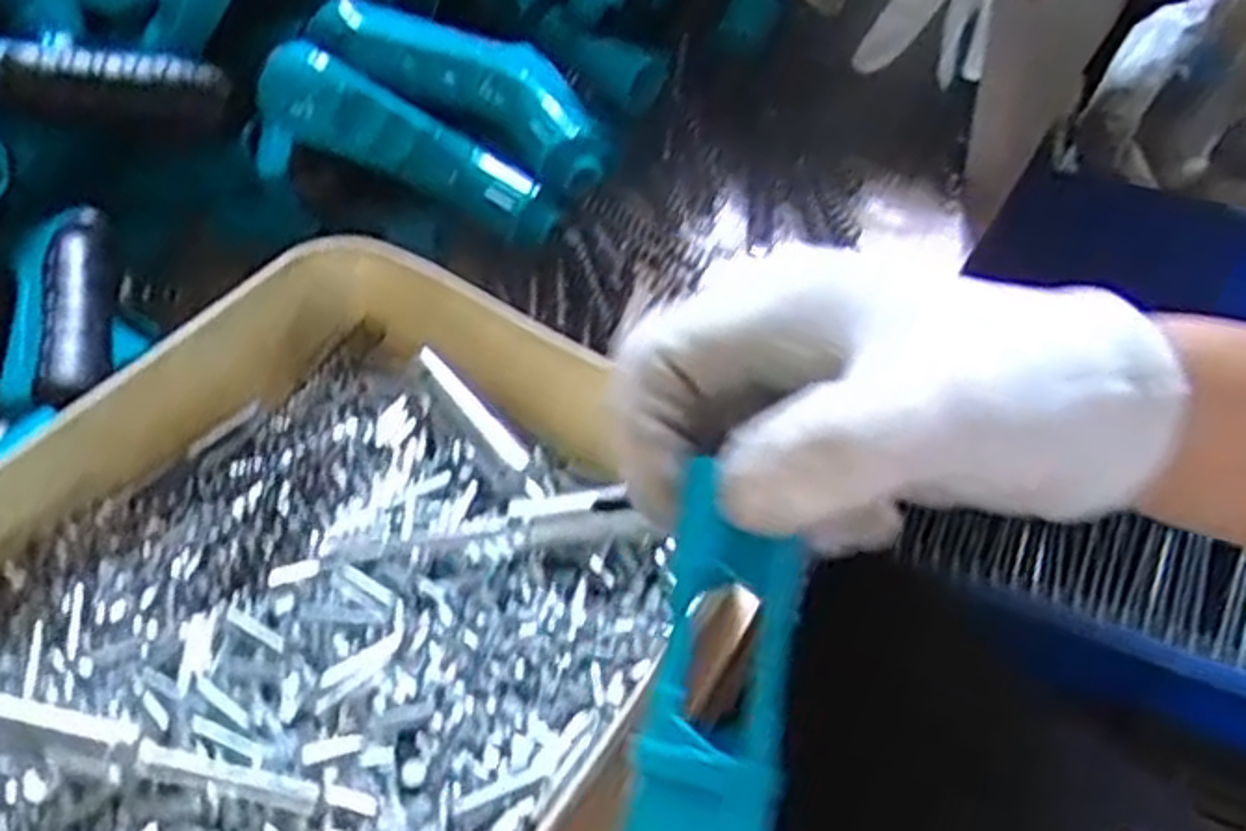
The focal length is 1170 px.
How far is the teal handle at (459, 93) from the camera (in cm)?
54.6
